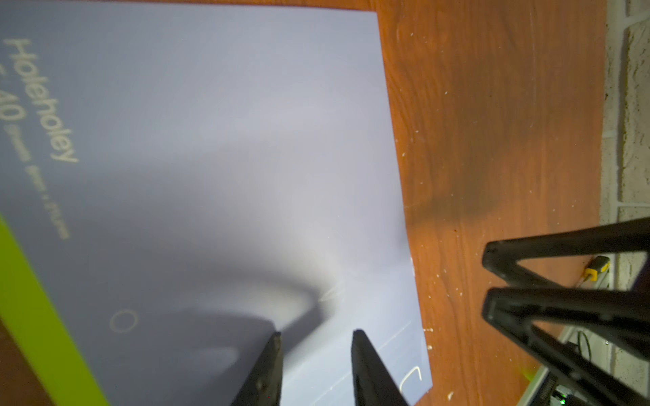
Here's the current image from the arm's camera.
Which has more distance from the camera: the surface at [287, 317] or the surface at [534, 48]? The surface at [534, 48]
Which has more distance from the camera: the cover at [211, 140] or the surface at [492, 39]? The surface at [492, 39]
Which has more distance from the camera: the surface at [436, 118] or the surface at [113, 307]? The surface at [436, 118]
